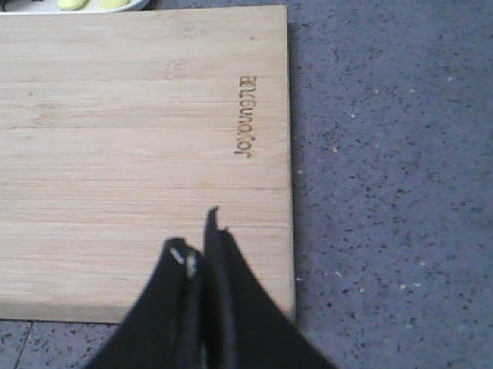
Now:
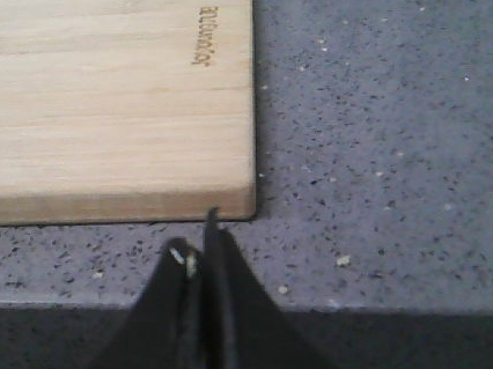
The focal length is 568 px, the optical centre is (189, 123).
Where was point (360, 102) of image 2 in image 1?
[388, 196]
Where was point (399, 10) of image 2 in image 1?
[428, 79]
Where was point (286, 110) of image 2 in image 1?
[320, 201]
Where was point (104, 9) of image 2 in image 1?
[149, 72]
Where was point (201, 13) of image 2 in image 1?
[241, 84]
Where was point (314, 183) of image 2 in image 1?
[345, 292]
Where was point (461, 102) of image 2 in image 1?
[480, 203]
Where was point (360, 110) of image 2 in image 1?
[388, 206]
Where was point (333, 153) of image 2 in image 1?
[363, 258]
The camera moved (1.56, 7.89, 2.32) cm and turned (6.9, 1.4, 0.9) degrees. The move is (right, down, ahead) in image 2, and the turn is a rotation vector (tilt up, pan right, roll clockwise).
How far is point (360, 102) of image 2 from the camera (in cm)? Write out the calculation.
Match in image 1: (388, 196)
Lens distortion: small
With the camera's turn undone = (388, 196) rotated by (-6.9, -1.4, -0.9) degrees = (379, 263)
Shift in y = 263 - 102 = 161 px
Pixels from centre = 263 - 123 = 140 px
Depth = (focal length * move down - pixels from centre * move ahead) / shift = (568 * 7.89 - 140 * 2.32) / 161 = (4481.52 - 324.8) / 161 = 4156.72 / 161 = 25.8 cm
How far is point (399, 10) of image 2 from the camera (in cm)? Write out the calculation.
Match in image 1: (428, 79)
Lens distortion: small
With the camera's turn undone = (428, 79) rotated by (-6.9, -1.4, -0.9) degrees = (411, 144)
Shift in y = 144 - 10 = 134 px
Pixels from centre = 144 - 123 = 21 px
Depth = (focal length * move down - pixels from centre * move ahead) / shift = (568 * 7.89 - 21 * 2.32) / 134 = (4481.52 - 48.72) / 134 = 4432.8 / 134 = 33.1 cm
